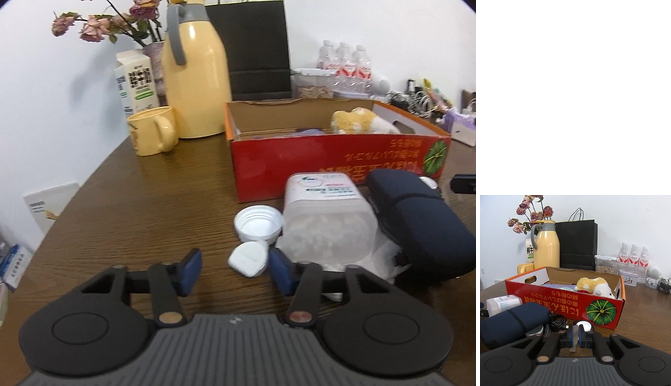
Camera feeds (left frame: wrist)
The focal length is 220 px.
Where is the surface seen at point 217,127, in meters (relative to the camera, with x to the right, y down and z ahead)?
(-0.038, -0.145, 0.440)

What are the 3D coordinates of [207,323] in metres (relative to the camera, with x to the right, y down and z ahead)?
(-0.009, 0.036, 0.057)

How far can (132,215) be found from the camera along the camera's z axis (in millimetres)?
244

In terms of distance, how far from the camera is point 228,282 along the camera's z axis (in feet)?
0.522

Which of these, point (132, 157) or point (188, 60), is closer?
point (188, 60)

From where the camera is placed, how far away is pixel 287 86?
0.524 metres

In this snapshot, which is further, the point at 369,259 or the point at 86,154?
the point at 86,154

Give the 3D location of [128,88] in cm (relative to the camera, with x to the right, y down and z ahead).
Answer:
(-25.2, -25.5, 42.5)

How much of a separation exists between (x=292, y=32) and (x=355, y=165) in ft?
1.885

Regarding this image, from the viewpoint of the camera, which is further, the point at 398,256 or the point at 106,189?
the point at 106,189

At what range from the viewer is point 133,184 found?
30.9cm

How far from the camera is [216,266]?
17.3cm

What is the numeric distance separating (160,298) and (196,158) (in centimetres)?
30.8

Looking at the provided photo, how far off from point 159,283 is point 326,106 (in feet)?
1.441

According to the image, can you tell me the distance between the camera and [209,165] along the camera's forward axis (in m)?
0.332

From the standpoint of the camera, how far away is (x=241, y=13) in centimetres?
41.5

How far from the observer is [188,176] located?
0.309 m

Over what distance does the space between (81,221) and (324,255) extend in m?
0.288

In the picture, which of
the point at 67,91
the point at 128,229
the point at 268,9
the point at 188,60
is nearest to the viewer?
the point at 128,229

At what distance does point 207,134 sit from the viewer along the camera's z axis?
0.439 meters

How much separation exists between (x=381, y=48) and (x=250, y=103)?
0.643m

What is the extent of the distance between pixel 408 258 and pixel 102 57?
0.844 meters

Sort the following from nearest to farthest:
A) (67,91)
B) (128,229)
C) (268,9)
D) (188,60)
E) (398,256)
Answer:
(398,256) < (128,229) < (188,60) < (268,9) < (67,91)
